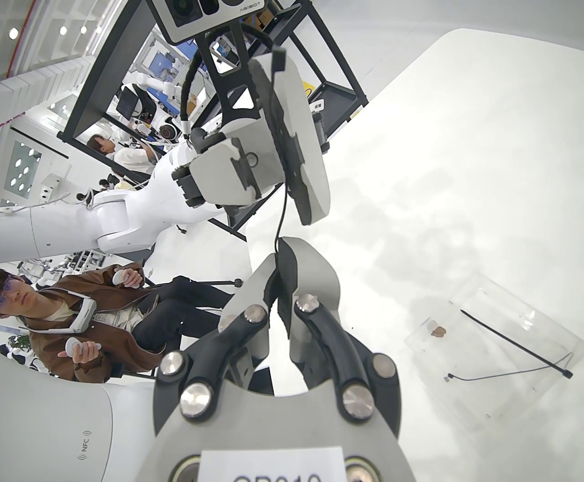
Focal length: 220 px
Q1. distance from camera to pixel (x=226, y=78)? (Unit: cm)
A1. Looks like 16 cm.

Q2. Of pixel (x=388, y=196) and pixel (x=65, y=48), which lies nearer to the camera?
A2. It looks like pixel (x=388, y=196) is nearer.

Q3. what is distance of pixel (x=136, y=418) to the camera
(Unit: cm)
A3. Roughly 37 cm from the viewpoint.

